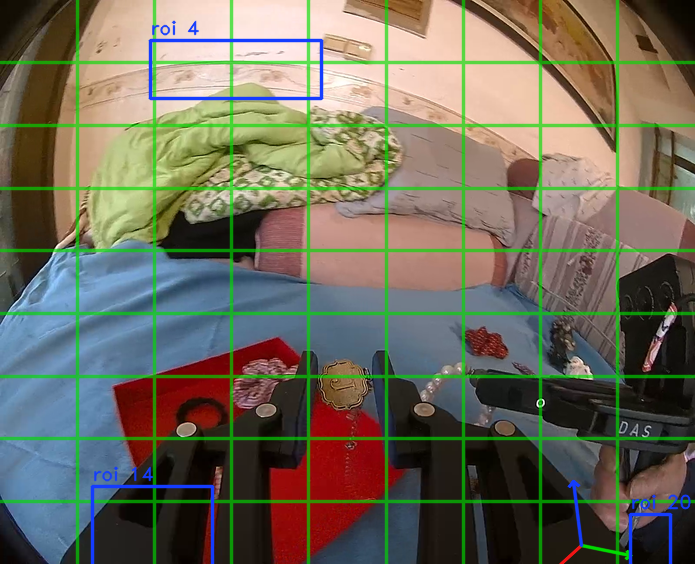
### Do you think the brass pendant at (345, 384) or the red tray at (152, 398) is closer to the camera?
brass pendant

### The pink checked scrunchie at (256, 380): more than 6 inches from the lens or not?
yes

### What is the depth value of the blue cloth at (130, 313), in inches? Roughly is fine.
13

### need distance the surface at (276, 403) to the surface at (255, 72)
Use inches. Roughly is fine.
37

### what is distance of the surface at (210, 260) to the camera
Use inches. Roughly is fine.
21

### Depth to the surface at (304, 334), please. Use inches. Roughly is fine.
17

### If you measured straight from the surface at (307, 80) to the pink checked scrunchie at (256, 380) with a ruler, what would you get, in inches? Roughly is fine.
34

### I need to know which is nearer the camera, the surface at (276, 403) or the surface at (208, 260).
surface at (276, 403)

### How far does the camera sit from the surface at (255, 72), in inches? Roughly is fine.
24

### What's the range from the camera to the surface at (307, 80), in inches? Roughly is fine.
26

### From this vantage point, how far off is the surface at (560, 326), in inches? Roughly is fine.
21

